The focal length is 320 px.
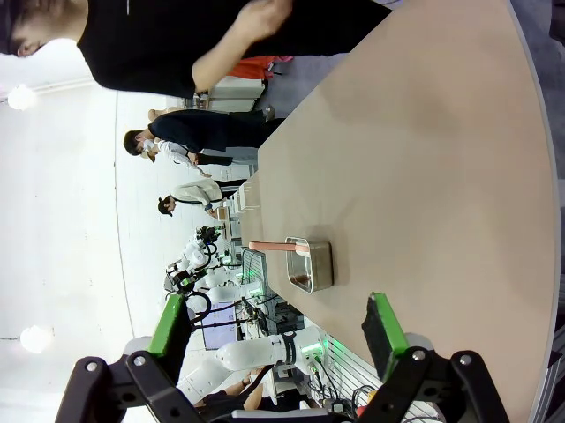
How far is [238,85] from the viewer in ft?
12.611

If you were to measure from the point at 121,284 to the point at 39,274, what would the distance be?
122.4 cm

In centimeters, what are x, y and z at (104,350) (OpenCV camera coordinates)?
(-243.7, 181.1, 361.4)

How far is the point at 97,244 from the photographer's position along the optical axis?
362.1cm

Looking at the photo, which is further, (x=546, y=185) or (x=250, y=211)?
(x=250, y=211)

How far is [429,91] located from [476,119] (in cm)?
9.1

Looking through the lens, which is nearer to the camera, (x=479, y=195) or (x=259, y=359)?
(x=479, y=195)

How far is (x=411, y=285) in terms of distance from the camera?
446 millimetres

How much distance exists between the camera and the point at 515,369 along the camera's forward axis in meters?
0.256

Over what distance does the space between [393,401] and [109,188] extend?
4.271 m

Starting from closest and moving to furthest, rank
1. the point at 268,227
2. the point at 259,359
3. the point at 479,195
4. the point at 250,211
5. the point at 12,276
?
1. the point at 479,195
2. the point at 259,359
3. the point at 268,227
4. the point at 250,211
5. the point at 12,276

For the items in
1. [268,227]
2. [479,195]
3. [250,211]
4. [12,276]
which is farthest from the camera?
[12,276]

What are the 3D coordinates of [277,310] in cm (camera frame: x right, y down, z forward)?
(-4.6, 67.3, 224.0)

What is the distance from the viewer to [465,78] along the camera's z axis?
308 millimetres

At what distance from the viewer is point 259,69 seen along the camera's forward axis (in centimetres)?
328.7

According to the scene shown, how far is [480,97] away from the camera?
29.1 cm

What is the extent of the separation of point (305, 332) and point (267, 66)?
303.6 cm

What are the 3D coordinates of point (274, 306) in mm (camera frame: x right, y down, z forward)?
(-65, 638, 2234)

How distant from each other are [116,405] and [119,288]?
4267 millimetres

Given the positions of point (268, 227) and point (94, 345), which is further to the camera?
point (94, 345)

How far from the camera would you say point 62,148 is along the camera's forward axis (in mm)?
3447

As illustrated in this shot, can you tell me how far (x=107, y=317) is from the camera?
3.646m

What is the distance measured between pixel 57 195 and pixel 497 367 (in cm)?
451.3
